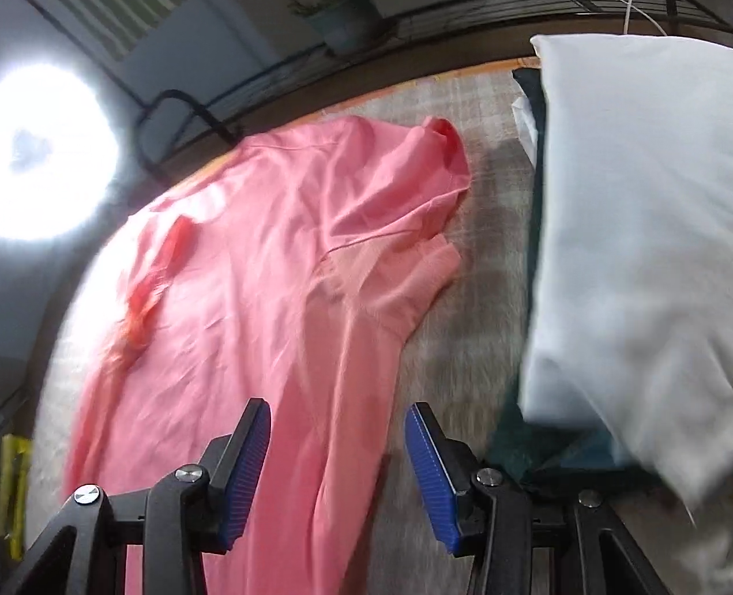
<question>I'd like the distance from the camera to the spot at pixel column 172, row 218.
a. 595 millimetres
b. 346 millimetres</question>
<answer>b.</answer>
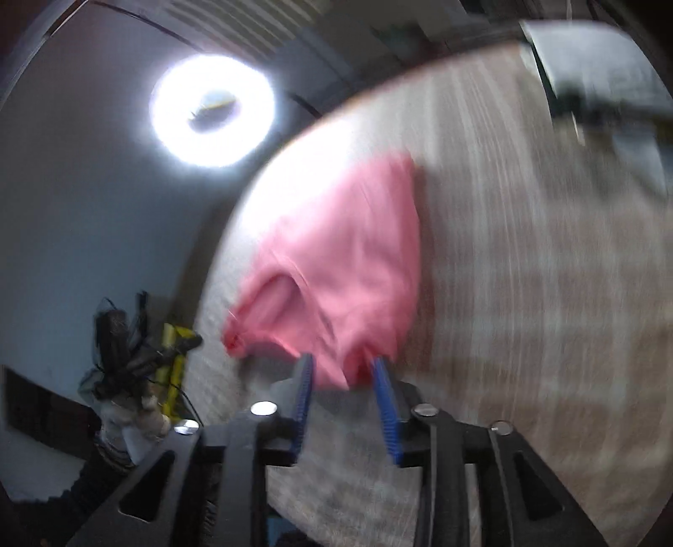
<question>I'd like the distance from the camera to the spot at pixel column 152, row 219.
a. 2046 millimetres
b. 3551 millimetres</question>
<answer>a.</answer>
